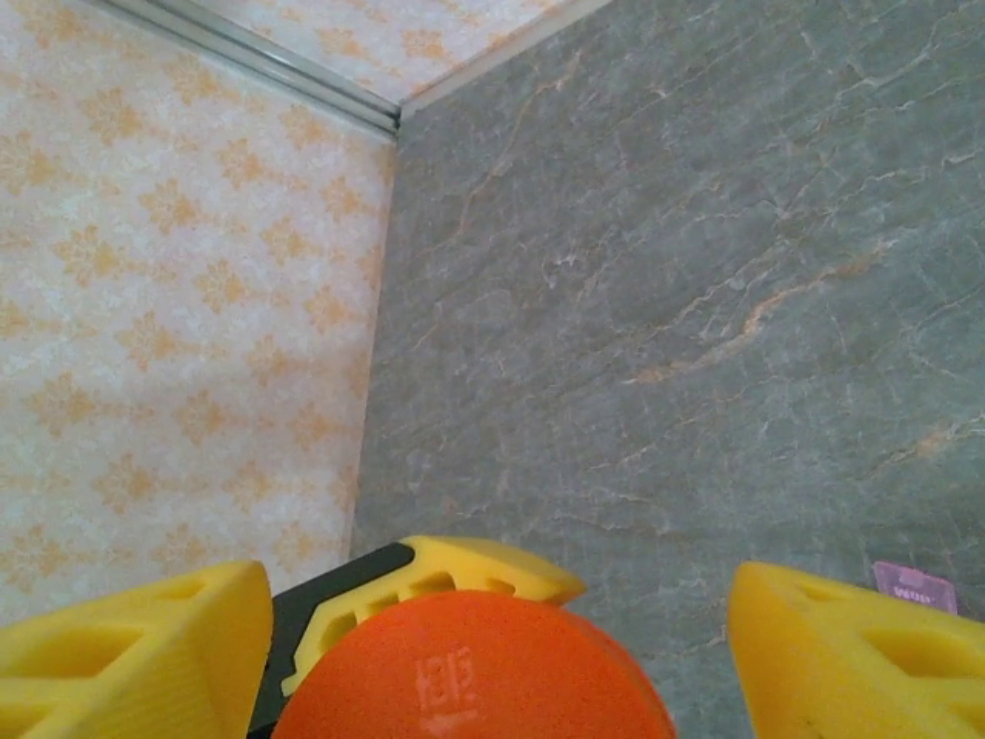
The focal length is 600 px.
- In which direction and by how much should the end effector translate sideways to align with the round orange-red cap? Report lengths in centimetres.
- 0.4 centimetres left
